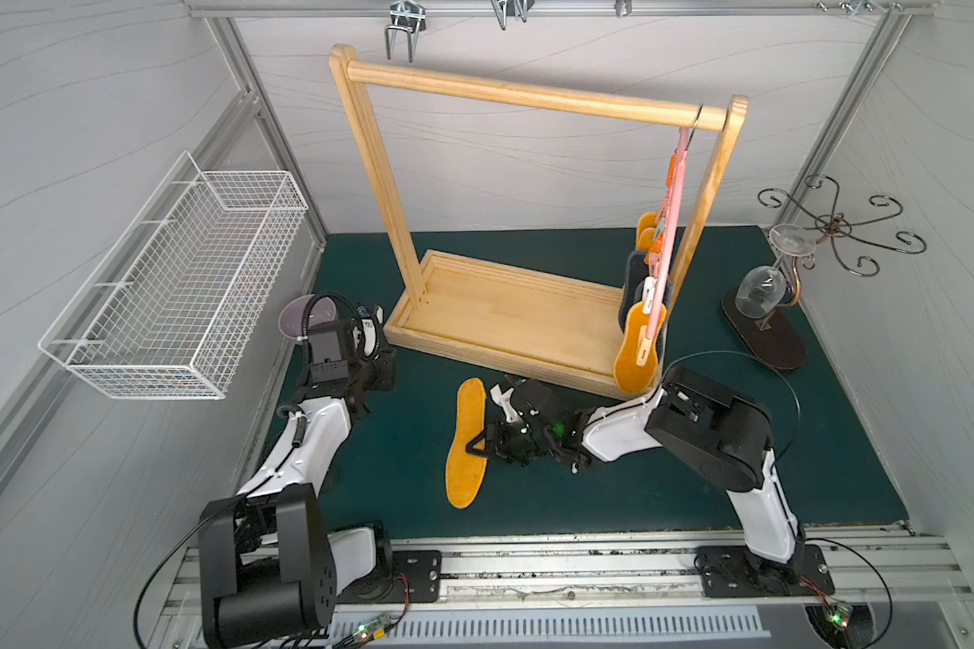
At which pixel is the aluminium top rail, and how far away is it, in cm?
(837, 0), 81.3 cm
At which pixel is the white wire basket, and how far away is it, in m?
(177, 300), 0.703 m
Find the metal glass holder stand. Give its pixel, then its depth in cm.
(780, 334), 103.6 cm
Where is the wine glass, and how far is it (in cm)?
(761, 292), 87.0 cm
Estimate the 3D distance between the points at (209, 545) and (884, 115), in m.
1.199
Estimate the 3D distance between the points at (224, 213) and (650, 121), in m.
0.712
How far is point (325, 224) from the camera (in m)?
1.241
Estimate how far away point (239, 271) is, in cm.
63.7
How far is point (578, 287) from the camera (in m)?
1.090
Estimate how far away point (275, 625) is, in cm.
40.7
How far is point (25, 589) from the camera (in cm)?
54.1
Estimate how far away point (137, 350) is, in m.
0.646
